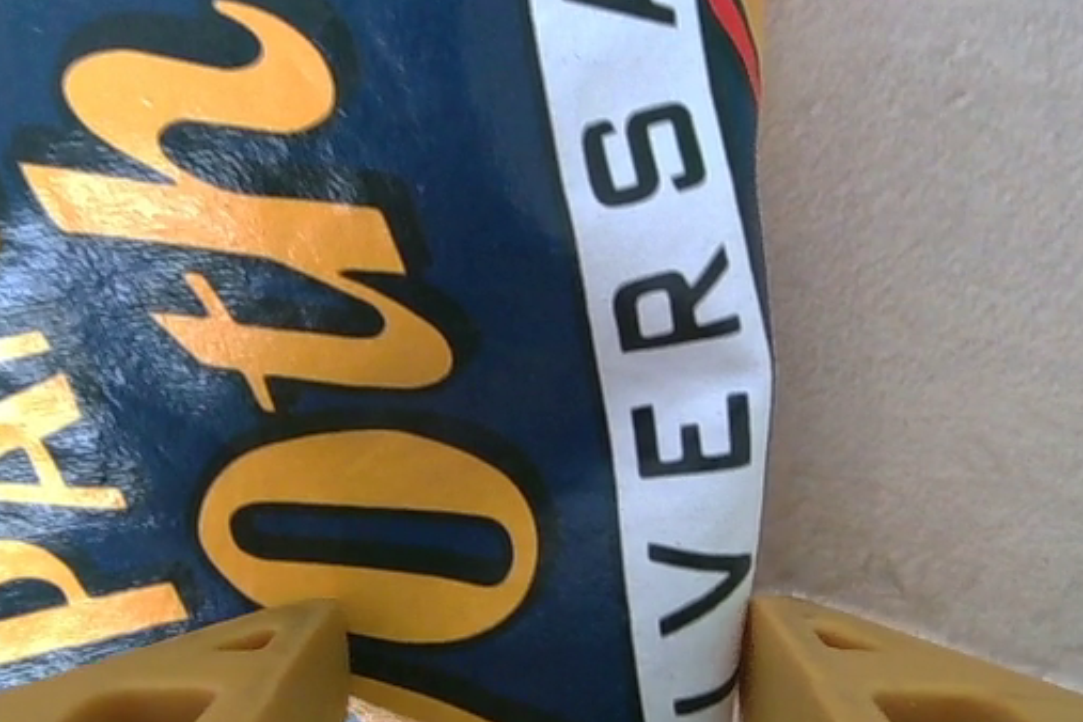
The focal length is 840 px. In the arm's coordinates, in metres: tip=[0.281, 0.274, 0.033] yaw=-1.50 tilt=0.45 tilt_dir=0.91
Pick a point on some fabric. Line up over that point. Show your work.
Fabric: pixel (315, 259)
Spot straight below the gripper: (545, 637)
Error right in the picture: about -0.015 m
Error up in the picture: about 0.043 m
Picture right, in the arm's axes = (cos(yaw), sin(yaw)) = (cos(-1.50), sin(-1.50)) = (0.071, -0.997)
Picture up, in the arm's axes = (-sin(yaw), cos(yaw)) = (0.997, 0.071)
Move = error right * picture right + error up * picture up = -0.015 * (0.071, -0.997) + 0.043 * (0.997, 0.071) = (0.042, 0.018) m
Target = tip + move = (0.281, 0.274) + (0.042, 0.018) = (0.323, 0.292) m
Distance to move = sqrt(0.042^2 + 0.018^2) = 0.046 m
Lined up before moving (within 0.02 m)? 0.046 >= 0.02, so no
